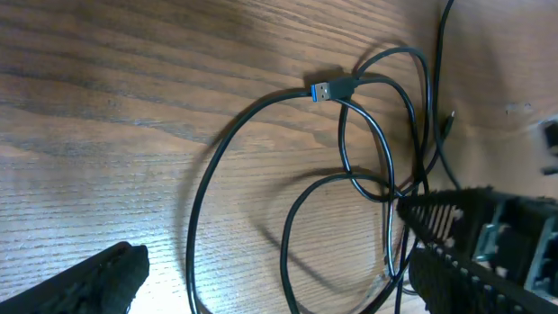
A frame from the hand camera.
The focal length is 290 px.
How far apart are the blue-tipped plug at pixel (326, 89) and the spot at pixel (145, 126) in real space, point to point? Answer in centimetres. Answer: approximately 12.7 cm
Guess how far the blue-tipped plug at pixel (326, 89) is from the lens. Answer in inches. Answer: approximately 8.6 in
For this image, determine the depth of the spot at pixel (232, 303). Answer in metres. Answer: approximately 0.205 m
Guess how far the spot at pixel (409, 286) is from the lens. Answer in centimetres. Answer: approximately 30.5 cm
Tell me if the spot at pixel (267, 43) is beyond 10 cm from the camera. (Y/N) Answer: Y
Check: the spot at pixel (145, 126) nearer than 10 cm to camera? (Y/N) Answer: N
